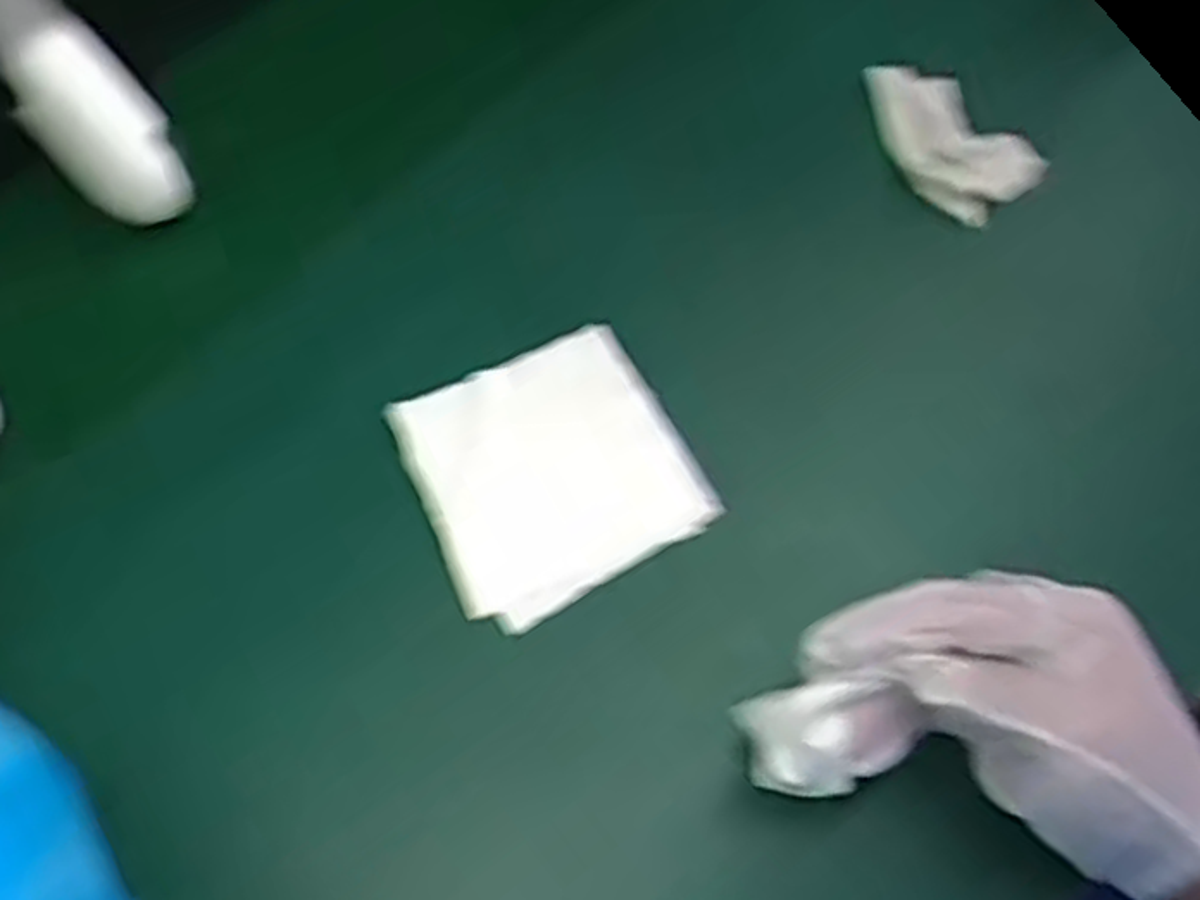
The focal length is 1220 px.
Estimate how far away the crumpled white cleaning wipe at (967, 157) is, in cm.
52.2
